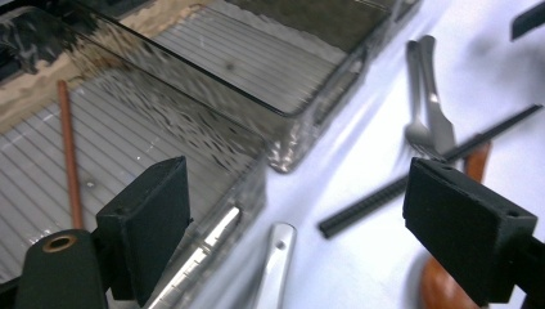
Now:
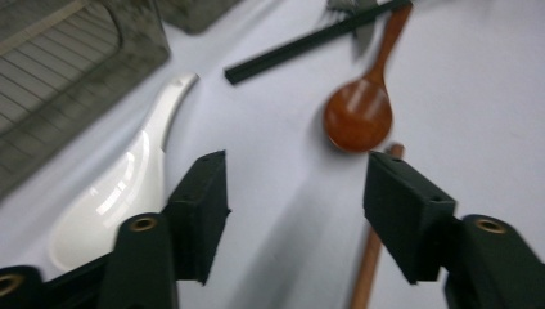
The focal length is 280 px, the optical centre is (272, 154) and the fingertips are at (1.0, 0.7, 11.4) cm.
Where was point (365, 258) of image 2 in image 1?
out of view
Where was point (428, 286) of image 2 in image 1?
out of view
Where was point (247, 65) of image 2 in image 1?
[337, 218]
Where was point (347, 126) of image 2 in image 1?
out of view
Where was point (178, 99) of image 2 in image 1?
[285, 266]
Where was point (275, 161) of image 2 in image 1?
out of view
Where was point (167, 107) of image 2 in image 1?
[276, 276]
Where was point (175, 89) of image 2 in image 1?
[280, 253]
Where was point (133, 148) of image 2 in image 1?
out of view
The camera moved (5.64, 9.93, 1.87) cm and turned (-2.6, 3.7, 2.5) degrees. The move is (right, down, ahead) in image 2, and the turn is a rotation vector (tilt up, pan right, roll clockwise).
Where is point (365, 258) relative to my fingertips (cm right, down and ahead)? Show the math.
In image 1: out of view, so can't triangulate
Estimated depth: about 13.8 cm
Right of the camera = (x - centre x) * depth / focal length = (365 - 272) * 13.8 / 280 = 4.6 cm
Down from the camera = (y - centre y) * depth / focal length = (258 - 154) * 13.8 / 280 = 5.1 cm
Offset = (right, down, depth) - fingertips = (4.6, 5.1, 13.8) - (1.0, 0.7, 11.4) = (3.6, 4.4, 2.4) cm
Between the fingers? no
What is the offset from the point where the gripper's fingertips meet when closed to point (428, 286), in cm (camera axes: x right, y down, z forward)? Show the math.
In image 1: out of view, so can't triangulate
Estimated depth: about 13.4 cm
Right of the camera = (x - centre x) * depth / focal length = (428 - 272) * 13.4 / 280 = 7.5 cm
Down from the camera = (y - centre y) * depth / focal length = (286 - 154) * 13.4 / 280 = 6.3 cm
Offset = (right, down, depth) - fingertips = (7.5, 6.3, 13.4) - (1.0, 0.7, 11.4) = (6.5, 5.6, 2.0) cm
Between the fingers? no
